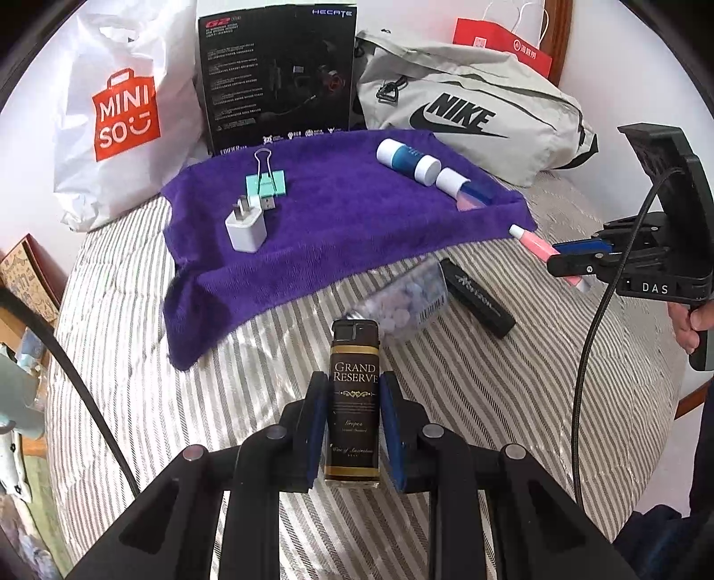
Which sits closer to the camera, the spot at pixel (497, 427) or the spot at pixel (436, 169), in this frame? spot at pixel (497, 427)
What depth does the camera see the spot at pixel (222, 175) at (cm)? Digits only. 26.5
How far would I have to move to get from the spot at pixel (338, 240) to the spot at pixel (222, 175) in a straight line (cm)? Digits only. 19.9
